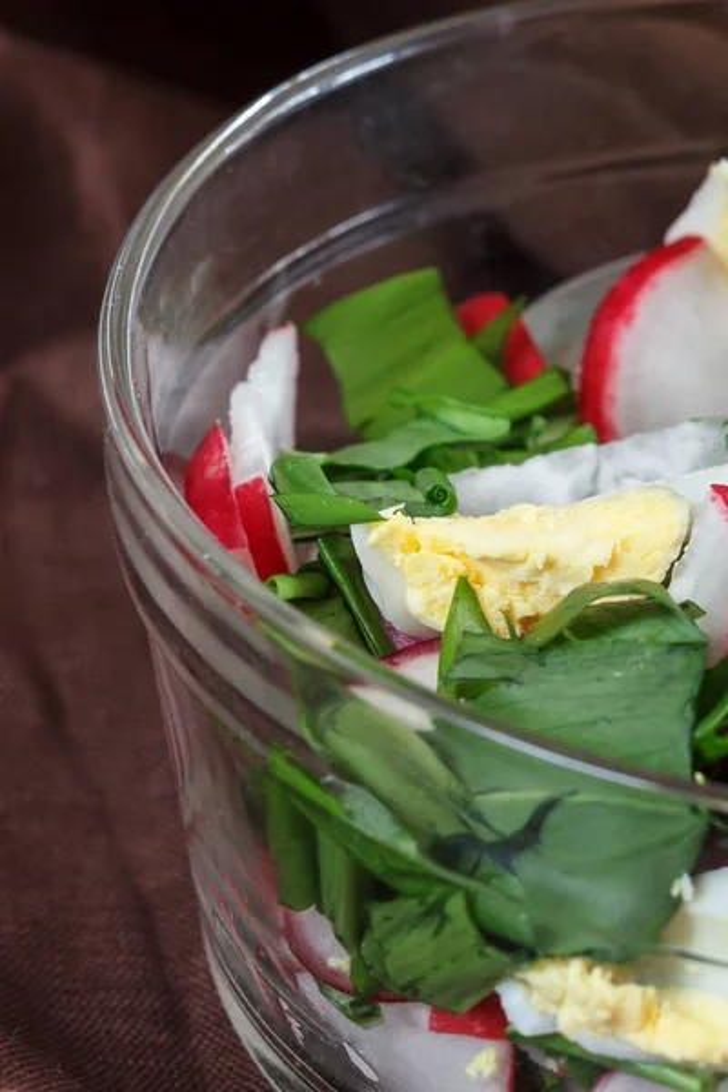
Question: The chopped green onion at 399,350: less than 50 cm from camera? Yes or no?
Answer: yes

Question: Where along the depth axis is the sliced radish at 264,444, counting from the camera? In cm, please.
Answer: 22.4 cm

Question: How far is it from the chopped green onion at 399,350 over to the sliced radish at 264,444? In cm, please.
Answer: 3.5 cm

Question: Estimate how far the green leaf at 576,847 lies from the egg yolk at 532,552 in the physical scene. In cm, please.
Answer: 3.9 cm

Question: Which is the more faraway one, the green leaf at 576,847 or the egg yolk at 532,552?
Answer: the egg yolk

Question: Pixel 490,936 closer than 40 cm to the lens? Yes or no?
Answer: yes

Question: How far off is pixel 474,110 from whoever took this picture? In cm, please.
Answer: 26.6 cm

